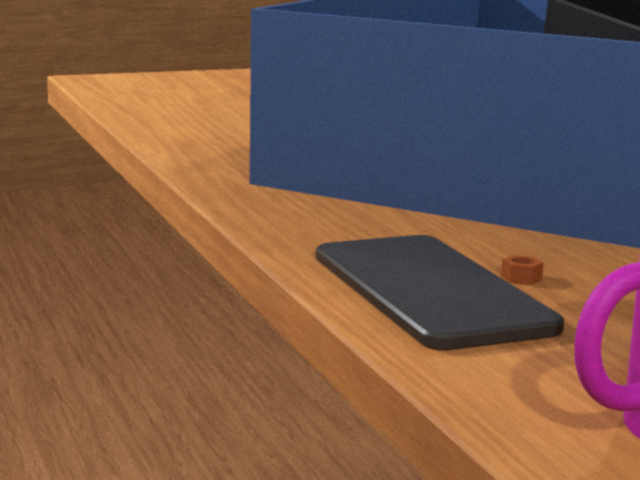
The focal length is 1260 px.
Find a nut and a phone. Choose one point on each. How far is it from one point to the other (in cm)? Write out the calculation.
Nut: at (522, 269), depth ≈ 67.3 cm
Phone: at (438, 292), depth ≈ 63.3 cm
Gap in the image plane ≈ 5.0 cm
Depth gap = 67.3 - 63.3 = 4.0 cm
Total distance = √(gap in the image plane² + depth gap²) = √(5.0² + 4.0²) = 6.4 cm
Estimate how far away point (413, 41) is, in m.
0.785
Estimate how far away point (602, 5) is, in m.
0.953
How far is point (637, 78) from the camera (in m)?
0.722
